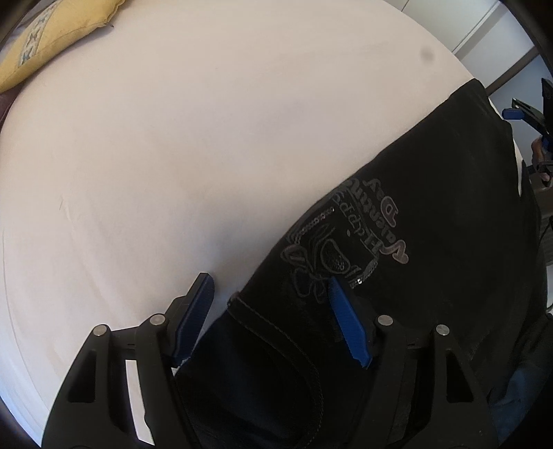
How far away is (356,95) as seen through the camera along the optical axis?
6.38 inches

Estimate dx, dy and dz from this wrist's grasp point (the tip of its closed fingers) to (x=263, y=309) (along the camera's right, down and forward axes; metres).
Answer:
(-0.004, 0.013, -0.009)

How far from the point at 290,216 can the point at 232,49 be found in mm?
175

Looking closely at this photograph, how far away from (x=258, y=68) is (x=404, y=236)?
187mm

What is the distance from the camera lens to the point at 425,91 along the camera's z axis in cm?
19.1

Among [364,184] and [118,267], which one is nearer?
[118,267]

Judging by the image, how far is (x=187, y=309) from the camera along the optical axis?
0.082 metres

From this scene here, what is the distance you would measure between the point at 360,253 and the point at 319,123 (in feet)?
0.333

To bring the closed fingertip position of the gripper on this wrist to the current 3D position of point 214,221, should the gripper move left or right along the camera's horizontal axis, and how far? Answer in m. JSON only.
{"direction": "left", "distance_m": 0.033}

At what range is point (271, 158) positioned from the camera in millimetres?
138

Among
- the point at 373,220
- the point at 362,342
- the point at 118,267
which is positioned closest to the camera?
the point at 362,342

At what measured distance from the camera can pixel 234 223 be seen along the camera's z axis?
12.8 cm

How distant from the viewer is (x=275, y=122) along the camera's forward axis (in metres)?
0.143

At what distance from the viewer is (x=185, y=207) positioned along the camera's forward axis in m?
0.125

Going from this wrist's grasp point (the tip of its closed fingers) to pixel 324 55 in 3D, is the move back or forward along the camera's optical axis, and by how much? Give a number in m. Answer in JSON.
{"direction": "forward", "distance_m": 0.037}

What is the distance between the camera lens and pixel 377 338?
6.7cm

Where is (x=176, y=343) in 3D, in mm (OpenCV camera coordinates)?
(-34, 41, 64)

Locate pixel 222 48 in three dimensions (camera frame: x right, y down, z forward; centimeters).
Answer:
(-4.7, -17.7, 15.1)

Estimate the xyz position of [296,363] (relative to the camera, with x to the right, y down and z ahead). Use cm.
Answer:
(1.8, 8.9, 12.2)

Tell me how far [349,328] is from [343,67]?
232mm

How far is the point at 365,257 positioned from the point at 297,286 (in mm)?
51

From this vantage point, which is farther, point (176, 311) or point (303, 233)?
point (303, 233)

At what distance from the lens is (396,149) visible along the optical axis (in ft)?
0.514

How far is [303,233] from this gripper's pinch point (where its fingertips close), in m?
0.038

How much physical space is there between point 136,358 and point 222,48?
24.0 cm

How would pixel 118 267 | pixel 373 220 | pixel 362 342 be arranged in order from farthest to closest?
pixel 373 220, pixel 118 267, pixel 362 342

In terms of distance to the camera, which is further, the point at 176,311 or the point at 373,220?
the point at 373,220
